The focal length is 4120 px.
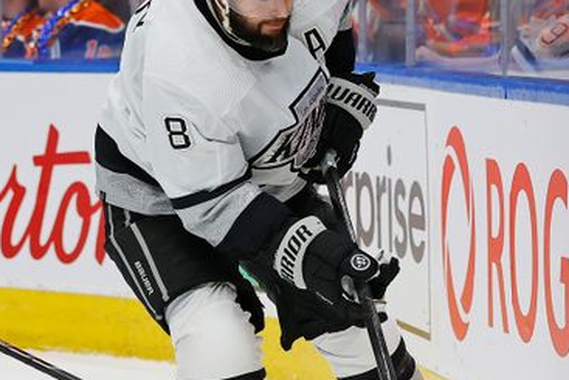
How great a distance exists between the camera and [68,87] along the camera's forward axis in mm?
12243

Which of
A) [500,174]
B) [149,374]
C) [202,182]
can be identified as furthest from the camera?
[149,374]

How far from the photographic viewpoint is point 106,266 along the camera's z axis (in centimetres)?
1204

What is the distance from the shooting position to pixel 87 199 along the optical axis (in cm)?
1215

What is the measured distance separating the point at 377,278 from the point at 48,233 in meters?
5.84

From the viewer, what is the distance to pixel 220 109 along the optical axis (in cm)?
642

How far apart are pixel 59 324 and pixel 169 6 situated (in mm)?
5777

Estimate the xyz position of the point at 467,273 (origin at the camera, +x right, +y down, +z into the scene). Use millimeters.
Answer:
(381, 174, 8593)

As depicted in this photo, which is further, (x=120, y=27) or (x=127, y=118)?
(x=120, y=27)

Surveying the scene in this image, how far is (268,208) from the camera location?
6.42 metres

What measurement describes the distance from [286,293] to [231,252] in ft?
0.96

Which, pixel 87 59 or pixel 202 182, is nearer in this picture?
pixel 202 182

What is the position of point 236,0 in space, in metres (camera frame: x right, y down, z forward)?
(-0.07, -0.29, 6.32)

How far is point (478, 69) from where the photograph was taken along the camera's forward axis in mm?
9000

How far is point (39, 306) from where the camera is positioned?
486 inches

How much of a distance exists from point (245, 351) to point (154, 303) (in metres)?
0.25

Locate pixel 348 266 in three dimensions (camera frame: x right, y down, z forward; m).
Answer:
(0.10, 0.12, 6.40)

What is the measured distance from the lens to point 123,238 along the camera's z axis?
6.90 m

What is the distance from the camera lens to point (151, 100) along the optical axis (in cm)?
641

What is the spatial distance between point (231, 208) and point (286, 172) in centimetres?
53

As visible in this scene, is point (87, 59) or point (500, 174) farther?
point (87, 59)

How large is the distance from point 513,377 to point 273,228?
1742 mm

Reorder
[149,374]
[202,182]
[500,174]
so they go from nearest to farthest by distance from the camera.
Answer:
[202,182]
[500,174]
[149,374]
